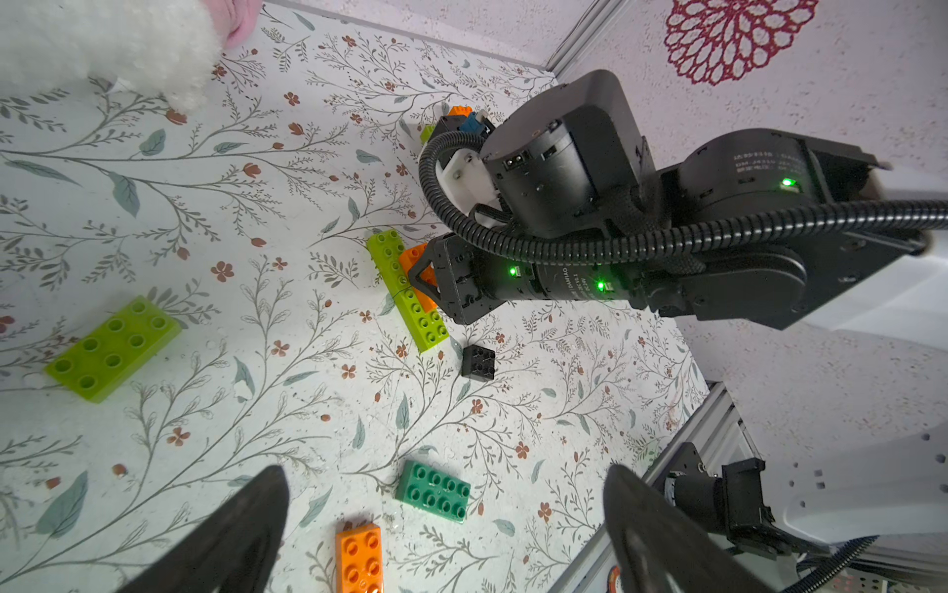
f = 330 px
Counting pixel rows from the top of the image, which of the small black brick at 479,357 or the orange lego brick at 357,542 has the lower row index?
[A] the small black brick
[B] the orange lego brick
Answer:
A
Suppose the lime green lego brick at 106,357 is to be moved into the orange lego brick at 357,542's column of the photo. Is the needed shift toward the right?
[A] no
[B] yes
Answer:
B
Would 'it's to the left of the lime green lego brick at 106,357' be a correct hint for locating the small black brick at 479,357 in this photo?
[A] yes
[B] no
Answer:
B
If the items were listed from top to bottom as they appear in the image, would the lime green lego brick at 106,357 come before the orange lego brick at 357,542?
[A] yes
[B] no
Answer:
A
